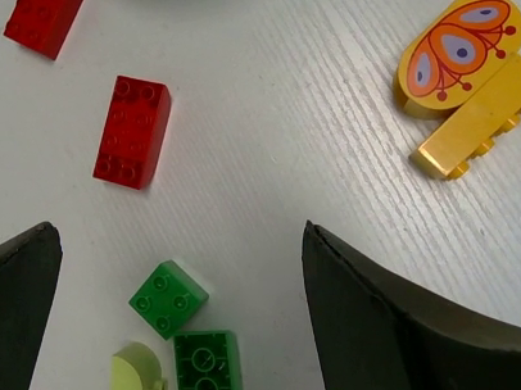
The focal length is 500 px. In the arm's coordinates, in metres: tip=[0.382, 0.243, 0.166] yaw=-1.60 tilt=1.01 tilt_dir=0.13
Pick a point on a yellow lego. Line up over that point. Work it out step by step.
Yellow lego: pixel (137, 384)
Going straight down, the gripper lands at: (255, 232)
Error right in the picture ≈ -0.062 m
Error up in the picture ≈ -0.083 m
Picture right, in the arm's axes = (cos(yaw), sin(yaw)) = (cos(-1.60), sin(-1.60)) = (-0.029, -1.000)
Picture up, in the arm's axes = (-sin(yaw), cos(yaw)) = (1.000, -0.029)
Move = error right · picture right + error up · picture up = -0.062 · (-0.029, -1.000) + (-0.083) · (1.000, -0.029) = (-0.081, 0.064) m
New position = tip + move = (0.382, 0.243) + (-0.081, 0.064) = (0.301, 0.307) m
Length of the move = √((-0.081)² + 0.064²) = 0.103 m
Already lined up (within 0.02 m)? 0.103 ≥ 0.02, so no
